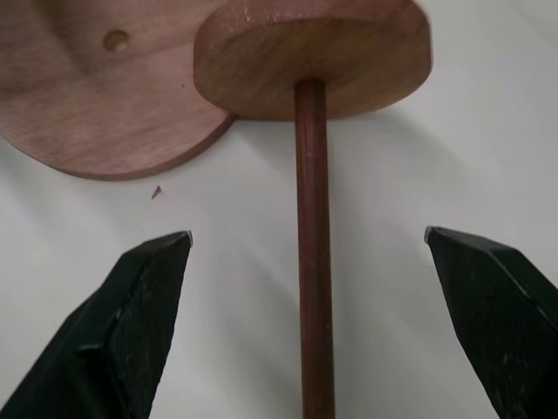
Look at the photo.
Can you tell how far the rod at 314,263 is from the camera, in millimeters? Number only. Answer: 117
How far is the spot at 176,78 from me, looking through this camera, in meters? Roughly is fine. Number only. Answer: 0.17
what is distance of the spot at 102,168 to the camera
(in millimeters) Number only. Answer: 162
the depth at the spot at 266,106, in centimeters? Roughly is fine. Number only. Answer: 15
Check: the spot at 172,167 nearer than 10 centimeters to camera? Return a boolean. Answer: false
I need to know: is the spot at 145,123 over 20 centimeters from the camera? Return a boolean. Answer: false
